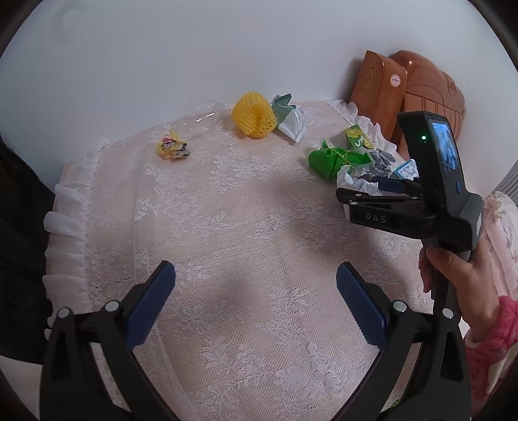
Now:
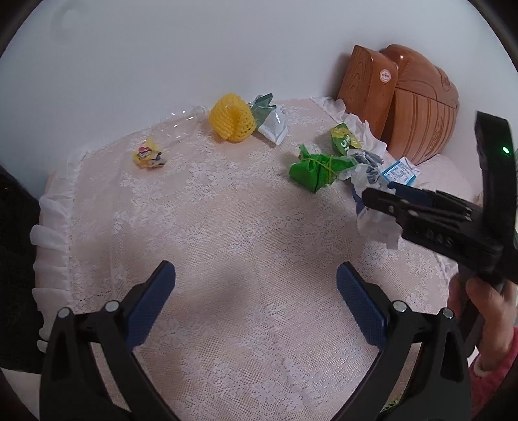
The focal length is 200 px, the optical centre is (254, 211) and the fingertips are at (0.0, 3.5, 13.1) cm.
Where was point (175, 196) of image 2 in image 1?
[200, 185]
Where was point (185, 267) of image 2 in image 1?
[211, 253]
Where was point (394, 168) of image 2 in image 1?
[405, 166]
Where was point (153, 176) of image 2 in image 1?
[177, 167]
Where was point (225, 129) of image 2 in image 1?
[248, 125]
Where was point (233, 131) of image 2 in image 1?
[255, 127]
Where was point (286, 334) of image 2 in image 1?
[310, 319]
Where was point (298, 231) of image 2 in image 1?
[319, 221]
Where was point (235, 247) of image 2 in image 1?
[260, 235]
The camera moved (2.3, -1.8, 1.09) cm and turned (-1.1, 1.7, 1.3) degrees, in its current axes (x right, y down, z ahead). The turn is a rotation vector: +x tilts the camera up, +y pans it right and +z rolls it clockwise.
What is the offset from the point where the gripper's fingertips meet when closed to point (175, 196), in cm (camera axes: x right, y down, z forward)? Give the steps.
In image 1: (200, 185)
Lens distortion: too large to triangulate
Depth ~ 25.7 cm
Right of the camera ~ -10.8 cm
Down from the camera ~ -2.1 cm
From the fingertips = (right, down, depth) - fingertips = (-10.8, -2.1, 25.7) - (0.0, 3.5, 13.1) = (-10.8, -5.6, 12.6) cm
Between the fingers? no
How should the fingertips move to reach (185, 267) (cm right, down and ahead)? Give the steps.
In image 1: (211, 253)
Lens distortion: too large to triangulate
Depth ~ 20.7 cm
Right of the camera ~ -7.7 cm
Down from the camera ~ 6.3 cm
From the fingertips = (right, down, depth) - fingertips = (-7.7, 6.3, 20.7) - (0.0, 3.5, 13.1) = (-7.7, 2.8, 7.6) cm
Between the fingers? no
